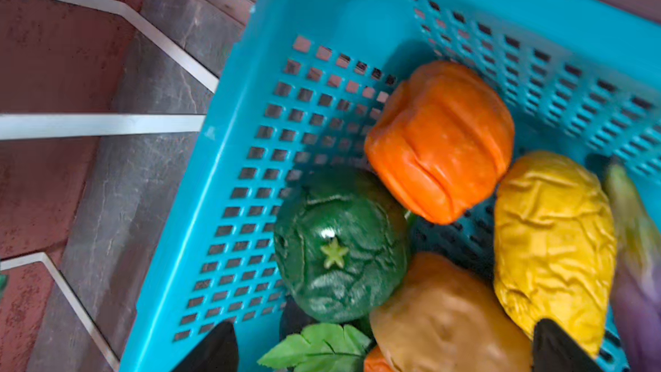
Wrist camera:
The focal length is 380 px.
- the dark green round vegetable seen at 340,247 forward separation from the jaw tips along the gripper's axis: 6 centimeters
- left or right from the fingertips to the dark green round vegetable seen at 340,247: left
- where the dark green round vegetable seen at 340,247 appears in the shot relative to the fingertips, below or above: above
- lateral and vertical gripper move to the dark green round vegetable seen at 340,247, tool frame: 2 centimeters to the left; 3 centimeters down
